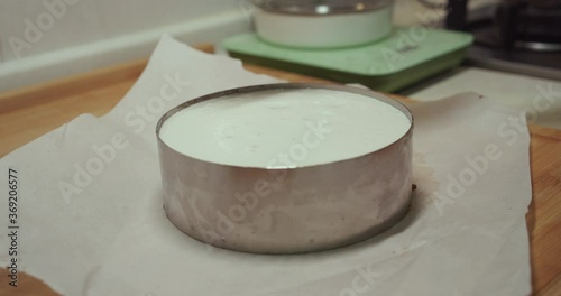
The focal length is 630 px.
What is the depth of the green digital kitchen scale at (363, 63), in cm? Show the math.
Edge pixels: (223, 47), (473, 38)
True span ≈ 35.7 cm
Span in pixels = √((473 − 223)² + (47 − 38)²) = 250 px
Distance from the camera = focal length × true span / span in pixels = 630 × 35.7 / 250 = 90.0 cm
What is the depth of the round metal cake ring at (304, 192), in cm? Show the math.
Edge pixels: (160, 175), (412, 153)
True span ≈ 18.3 cm
Span in pixels = √((412 − 160)² + (175 − 153)²) = 253 px
Distance from the camera = focal length × true span / span in pixels = 630 × 18.3 / 253 = 45.6 cm
